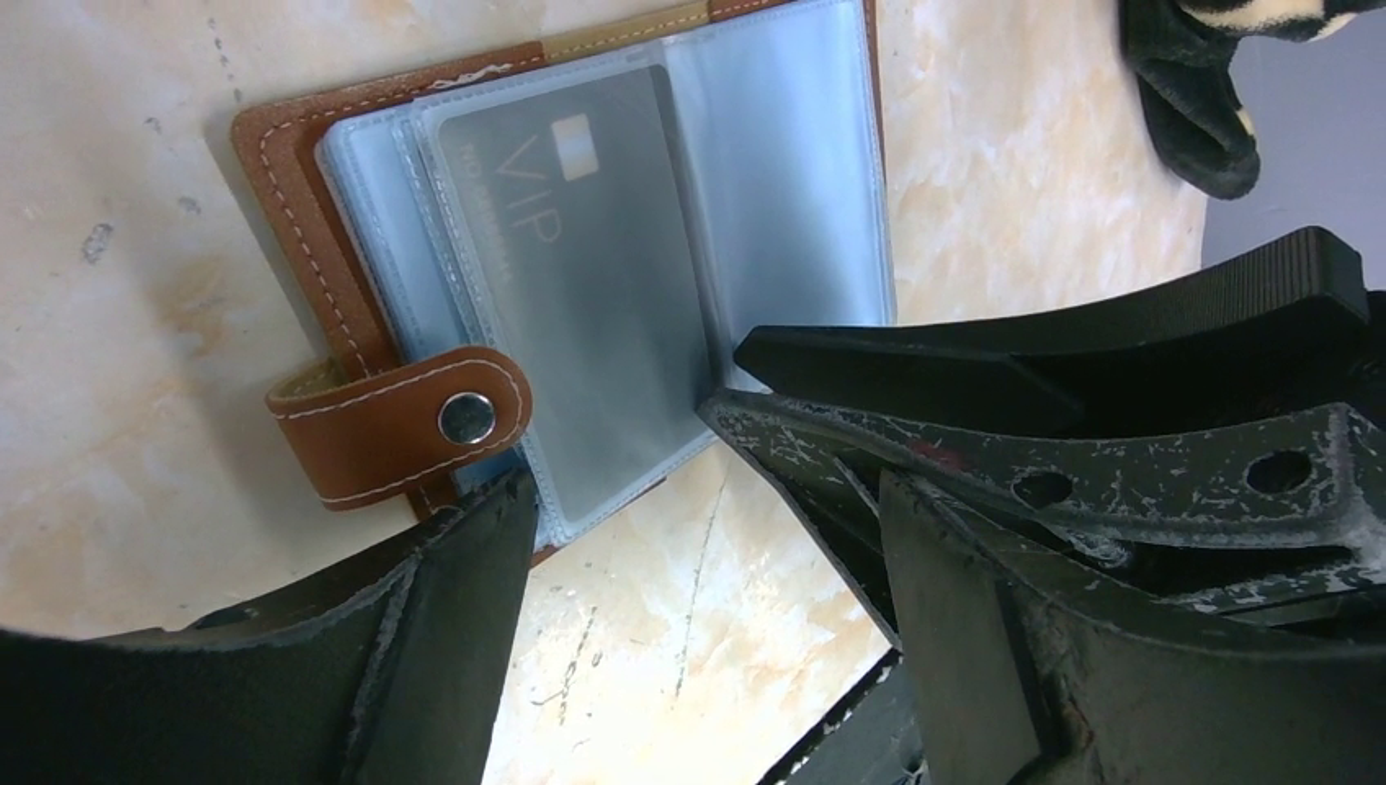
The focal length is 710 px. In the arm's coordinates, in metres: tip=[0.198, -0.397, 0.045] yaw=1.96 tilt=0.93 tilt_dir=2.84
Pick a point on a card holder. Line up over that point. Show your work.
Card holder: at (391, 331)
Going straight down, the gripper lands at: (643, 460)
Offset right in the picture ≈ -0.054 m
Offset up in the picture ≈ 0.035 m
Picture right, in the arm's axes = (cos(yaw), sin(yaw)) = (cos(1.96), sin(1.96)) = (-0.379, 0.925)
Picture up, in the arm's axes = (-sin(yaw), cos(yaw)) = (-0.925, -0.379)
Move = offset right × picture right + offset up × picture up = -0.054 × (-0.379, 0.925) + 0.035 × (-0.925, -0.379) = (-0.012, -0.063) m
Goal = tip + move = (0.198, -0.397) + (-0.012, -0.063) = (0.186, -0.460) m
Length of the move = √((-0.012)² + (-0.063)²) = 0.064 m
Lined up already (within 0.02 m)? 0.064 ≥ 0.02, so no
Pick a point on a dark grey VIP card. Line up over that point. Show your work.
Dark grey VIP card: at (556, 159)
Going straight down, the gripper lands at: (643, 460)
Offset right in the picture ≈ -0.022 m
Offset up in the picture ≈ 0.066 m
Picture right, in the arm's axes = (cos(yaw), sin(yaw)) = (cos(1.96), sin(1.96)) = (-0.379, 0.925)
Picture up, in the arm's axes = (-sin(yaw), cos(yaw)) = (-0.925, -0.379)
Move = offset right × picture right + offset up × picture up = -0.022 × (-0.379, 0.925) + 0.066 × (-0.925, -0.379) = (-0.053, -0.045) m
Goal = tip + move = (0.198, -0.397) + (-0.053, -0.045) = (0.145, -0.442) m
Length of the move = √((-0.053)² + (-0.045)²) = 0.070 m
Lined up already (within 0.02 m)? 0.070 ≥ 0.02, so no
